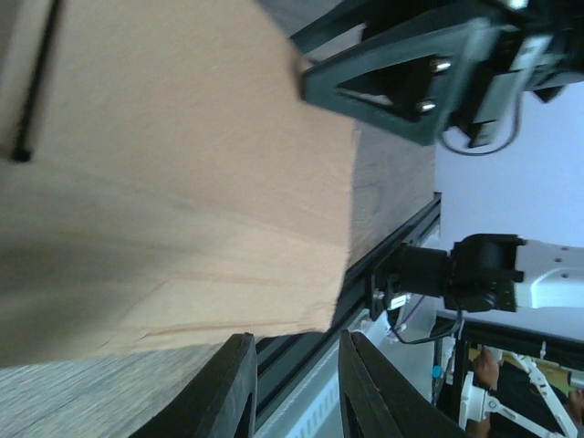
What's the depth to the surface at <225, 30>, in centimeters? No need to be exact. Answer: About 13 centimeters from the camera.
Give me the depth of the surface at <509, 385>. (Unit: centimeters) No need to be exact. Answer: 123 centimeters or so.
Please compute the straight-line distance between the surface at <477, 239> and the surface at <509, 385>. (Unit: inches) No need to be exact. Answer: About 44 inches apart.
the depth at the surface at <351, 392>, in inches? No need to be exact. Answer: Depth: 3 inches.
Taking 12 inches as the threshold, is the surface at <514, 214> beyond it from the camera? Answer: Yes
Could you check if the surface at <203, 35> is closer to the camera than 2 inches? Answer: No
